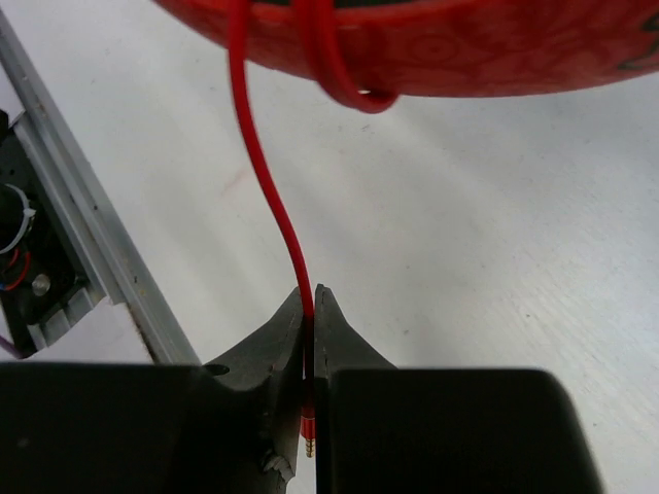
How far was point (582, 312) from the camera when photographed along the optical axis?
226 mm

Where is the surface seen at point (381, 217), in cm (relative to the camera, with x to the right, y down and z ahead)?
(3.5, -2.4, 27.3)

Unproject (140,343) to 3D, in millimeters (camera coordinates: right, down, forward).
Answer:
(-150, 72, 318)

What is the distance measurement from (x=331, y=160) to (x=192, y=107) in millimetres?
141

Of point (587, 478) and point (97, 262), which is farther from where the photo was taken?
point (97, 262)

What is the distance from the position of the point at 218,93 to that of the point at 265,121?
0.183 feet

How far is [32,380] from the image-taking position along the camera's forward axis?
0.106 ft

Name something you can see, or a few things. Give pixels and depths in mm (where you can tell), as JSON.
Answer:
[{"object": "headband", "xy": [462, 51]}, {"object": "aluminium rail", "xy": [82, 237], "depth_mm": 363}, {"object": "cord", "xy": [263, 174]}]

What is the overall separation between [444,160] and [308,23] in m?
0.22

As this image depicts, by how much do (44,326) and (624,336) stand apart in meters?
0.44

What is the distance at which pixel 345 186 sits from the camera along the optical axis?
0.28 metres

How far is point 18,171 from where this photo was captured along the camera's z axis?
15.48 inches

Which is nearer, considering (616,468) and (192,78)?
(616,468)

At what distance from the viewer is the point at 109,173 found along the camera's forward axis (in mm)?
361

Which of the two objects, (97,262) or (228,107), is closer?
(228,107)

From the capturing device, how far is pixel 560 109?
248 millimetres

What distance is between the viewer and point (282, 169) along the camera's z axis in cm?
30.4

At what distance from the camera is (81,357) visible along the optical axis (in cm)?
33.6
